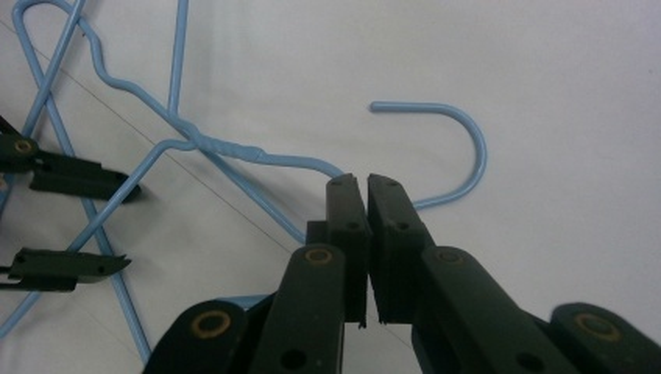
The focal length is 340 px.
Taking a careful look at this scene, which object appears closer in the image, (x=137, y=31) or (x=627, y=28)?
(x=627, y=28)

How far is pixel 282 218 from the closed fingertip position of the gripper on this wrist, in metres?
0.07

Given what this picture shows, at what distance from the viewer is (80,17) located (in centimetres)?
18.8

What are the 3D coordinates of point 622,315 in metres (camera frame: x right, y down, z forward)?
(0.133, 0.059, 0.153)

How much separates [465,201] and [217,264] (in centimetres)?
12.7

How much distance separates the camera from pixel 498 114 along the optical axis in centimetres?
16.3

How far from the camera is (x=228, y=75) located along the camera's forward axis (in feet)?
0.58

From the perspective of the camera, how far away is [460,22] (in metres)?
0.17

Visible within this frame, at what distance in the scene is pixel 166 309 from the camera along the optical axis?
6.86 inches

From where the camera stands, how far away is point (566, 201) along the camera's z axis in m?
0.16

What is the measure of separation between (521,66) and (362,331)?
0.492 ft

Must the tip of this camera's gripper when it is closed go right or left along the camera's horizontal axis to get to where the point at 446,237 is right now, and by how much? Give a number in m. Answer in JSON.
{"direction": "right", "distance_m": 0.047}

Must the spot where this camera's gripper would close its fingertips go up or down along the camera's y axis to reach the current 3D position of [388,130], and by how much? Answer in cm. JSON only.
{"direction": "up", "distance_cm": 3.4}

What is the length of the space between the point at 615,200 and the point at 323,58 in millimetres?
155

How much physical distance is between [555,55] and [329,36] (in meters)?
0.11

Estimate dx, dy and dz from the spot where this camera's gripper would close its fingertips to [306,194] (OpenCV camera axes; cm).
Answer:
(-2.1, -0.3, 5.8)

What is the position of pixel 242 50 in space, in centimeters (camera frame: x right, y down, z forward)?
(-4.6, -7.2, 17.8)

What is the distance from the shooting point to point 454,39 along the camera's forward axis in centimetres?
16.7

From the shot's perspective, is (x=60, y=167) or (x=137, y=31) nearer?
(x=60, y=167)

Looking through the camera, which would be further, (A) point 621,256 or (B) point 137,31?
(B) point 137,31

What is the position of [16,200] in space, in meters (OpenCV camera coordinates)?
(-0.173, 0.008, 0.186)

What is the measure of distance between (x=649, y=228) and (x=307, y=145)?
163mm

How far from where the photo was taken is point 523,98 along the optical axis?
163 mm

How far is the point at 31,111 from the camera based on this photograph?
185 mm

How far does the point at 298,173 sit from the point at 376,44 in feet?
0.25
